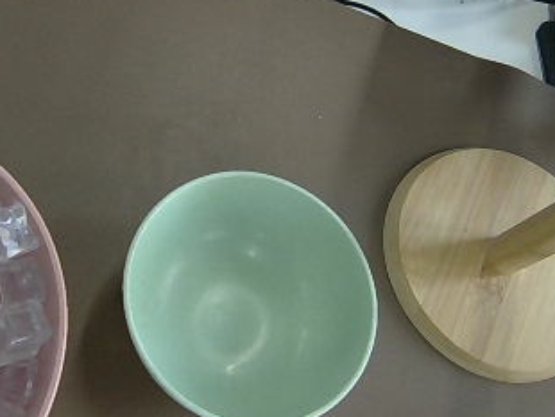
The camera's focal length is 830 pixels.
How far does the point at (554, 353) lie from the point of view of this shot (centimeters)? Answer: 52.7
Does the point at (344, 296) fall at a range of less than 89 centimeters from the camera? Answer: yes
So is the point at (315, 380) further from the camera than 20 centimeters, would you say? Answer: yes
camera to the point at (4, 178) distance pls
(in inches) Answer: 14.3
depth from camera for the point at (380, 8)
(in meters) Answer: 0.729
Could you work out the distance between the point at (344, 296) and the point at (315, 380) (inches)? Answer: 1.9
